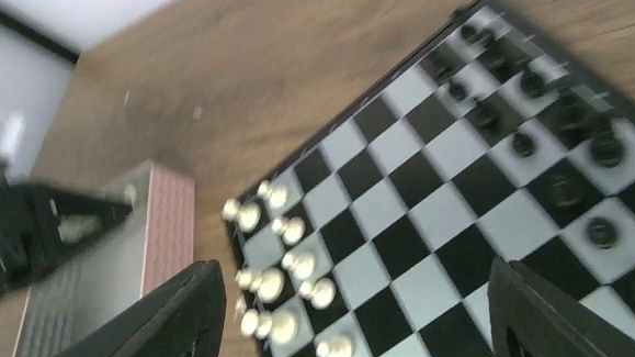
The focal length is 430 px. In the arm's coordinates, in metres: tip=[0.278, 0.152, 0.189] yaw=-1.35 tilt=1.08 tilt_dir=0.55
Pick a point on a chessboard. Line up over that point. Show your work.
Chessboard: at (490, 148)
Spot straight below the gripper: (521, 343)
Offset right in the picture ≈ 0.003 m
Offset up in the picture ≈ 0.109 m
Picture right, in the arm's axes = (cos(yaw), sin(yaw)) = (cos(-1.35), sin(-1.35)) = (0.219, -0.976)
Picture up, in the arm's axes = (-sin(yaw), cos(yaw)) = (0.976, 0.219)
Move = offset right × picture right + offset up × picture up = 0.003 × (0.219, -0.976) + 0.109 × (0.976, 0.219) = (0.107, 0.021) m
Target = tip + move = (0.278, 0.152) + (0.107, 0.021) = (0.385, 0.173) m
Distance to move = √(0.107² + 0.021²) = 0.109 m
Lined up to begin with (within 0.02 m)? 0.109 ≥ 0.02, so no
